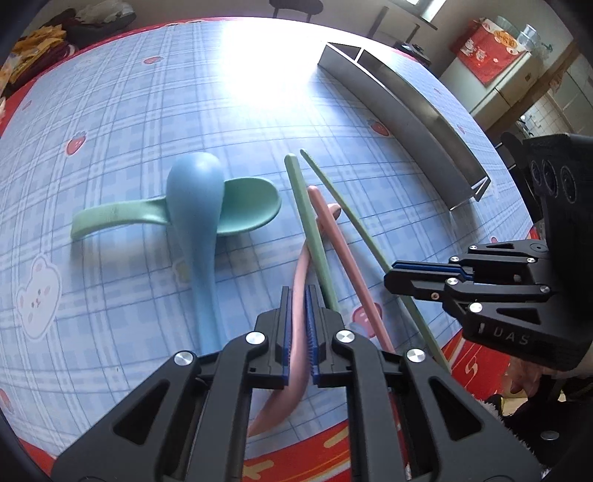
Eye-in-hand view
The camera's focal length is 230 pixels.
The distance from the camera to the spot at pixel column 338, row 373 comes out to 2.6 inches.
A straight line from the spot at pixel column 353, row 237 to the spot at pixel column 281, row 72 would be 8.7 inches long.
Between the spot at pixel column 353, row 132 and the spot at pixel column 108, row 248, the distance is 9.3 inches.
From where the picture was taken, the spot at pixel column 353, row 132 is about 8.4 inches away.
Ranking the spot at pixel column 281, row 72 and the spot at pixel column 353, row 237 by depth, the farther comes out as the spot at pixel column 281, row 72.
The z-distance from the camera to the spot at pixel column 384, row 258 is 6.1 inches.
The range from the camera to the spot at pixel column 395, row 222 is 7.2 inches.
